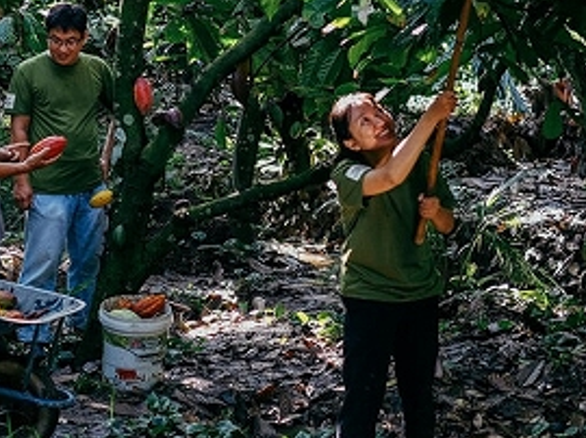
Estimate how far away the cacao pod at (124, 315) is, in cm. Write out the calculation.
Edge pixels: (104, 313), (139, 316)
Real size: about 15.5 cm
Apparent size = sqrt((139 - 104)^2 + (316 - 313)^2) = 35 px
Focal length: about 1310 px
Distance = focal length * real size / apparent size = 1310 * 15.5 / 35 = 580.1 cm
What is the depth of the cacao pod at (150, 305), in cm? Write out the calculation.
Edge pixels: (130, 310), (166, 300)
Real size: about 16.8 cm
Apparent size = sqrt((166 - 130)^2 + (310 - 300)^2) = 37 px
Distance = focal length * real size / apparent size = 1310 * 16.8 / 37 = 594.8 cm
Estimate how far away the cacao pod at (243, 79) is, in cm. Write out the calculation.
Edge pixels: (242, 61), (242, 105)
Real size: about 21.3 cm
Apparent size = 105 - 61 = 44 px
Distance = focal length * real size / apparent size = 1310 * 21.3 / 44 = 634.2 cm
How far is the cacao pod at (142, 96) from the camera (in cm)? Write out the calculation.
Edge pixels: (143, 76), (144, 115)
Real size: about 18.4 cm
Apparent size = sqrt((144 - 143)^2 + (115 - 76)^2) = 39 px
Distance = focal length * real size / apparent size = 1310 * 18.4 / 39 = 618.1 cm
